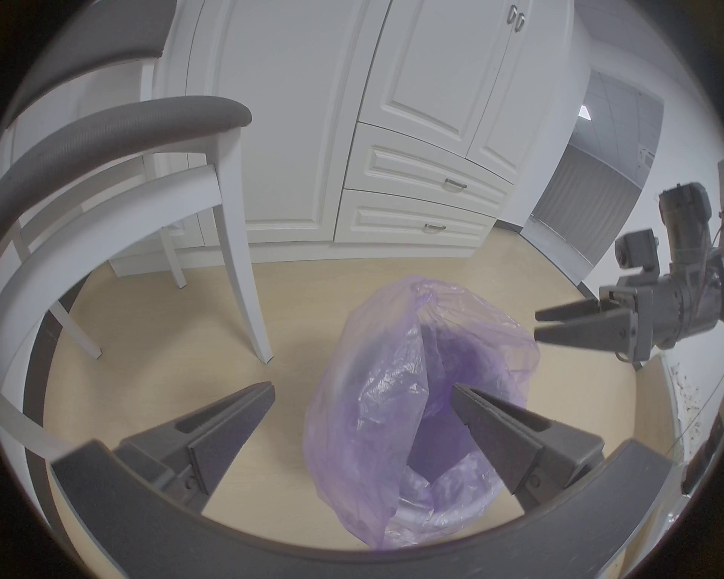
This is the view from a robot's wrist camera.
<question>Based on this photo, what's the distance between the spot at x=220, y=322 and the spot at x=219, y=253 in centimetres? Just the number.</question>
<answer>23.5</answer>
<question>the depth at the spot at x=219, y=253 in centimetres? Just the number.</question>
<answer>52.1</answer>
<question>How far into the scene is the spot at x=329, y=205, counting from the camera in centimetres? Just the number.</question>
<answer>53.8</answer>
<question>Which has the larger depth value, the spot at x=373, y=253 or the spot at x=197, y=317?</question>
<answer>spot at x=373, y=253</answer>
<question>What's the camera's distance to the spot at x=194, y=356 in centimetres? Just the number.</question>
<answer>34.3</answer>
<question>I need the actual distance from the spot at x=329, y=205 to the spot at x=302, y=150, not the on-screen one. Report lengths in centimetres. Just the number.</question>
<answer>17.2</answer>
